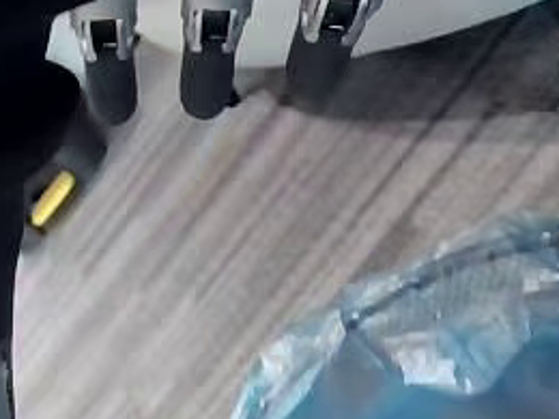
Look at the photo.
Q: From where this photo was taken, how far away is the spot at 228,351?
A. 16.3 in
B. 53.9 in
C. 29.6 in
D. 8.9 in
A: C
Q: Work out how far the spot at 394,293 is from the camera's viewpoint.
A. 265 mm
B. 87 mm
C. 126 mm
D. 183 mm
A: A
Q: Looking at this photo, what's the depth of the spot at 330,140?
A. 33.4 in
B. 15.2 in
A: A
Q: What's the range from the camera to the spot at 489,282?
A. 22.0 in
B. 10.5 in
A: B
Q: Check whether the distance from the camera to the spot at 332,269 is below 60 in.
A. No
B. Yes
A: B
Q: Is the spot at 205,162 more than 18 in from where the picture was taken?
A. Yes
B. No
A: A
